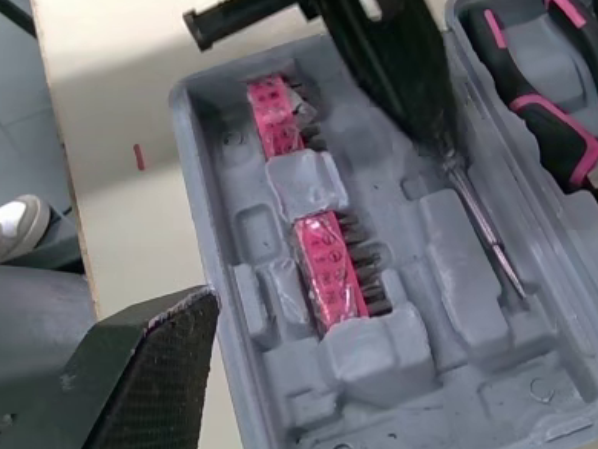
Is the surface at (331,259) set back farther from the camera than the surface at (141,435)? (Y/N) Y
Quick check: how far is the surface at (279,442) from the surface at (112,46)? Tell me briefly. About 9.3 in.
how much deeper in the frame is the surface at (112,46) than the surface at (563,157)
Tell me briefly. 4.5 in behind.
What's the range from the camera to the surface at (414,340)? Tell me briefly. Around 7.8 in.
